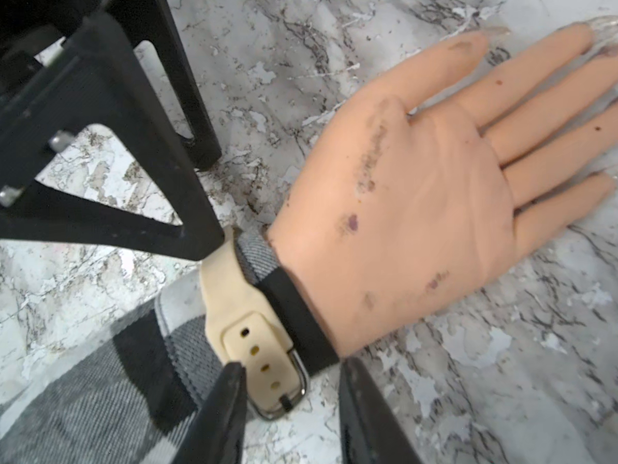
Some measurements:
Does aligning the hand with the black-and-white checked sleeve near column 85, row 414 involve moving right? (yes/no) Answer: no
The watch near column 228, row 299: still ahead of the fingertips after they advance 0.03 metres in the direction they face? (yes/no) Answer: no
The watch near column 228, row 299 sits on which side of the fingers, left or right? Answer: left
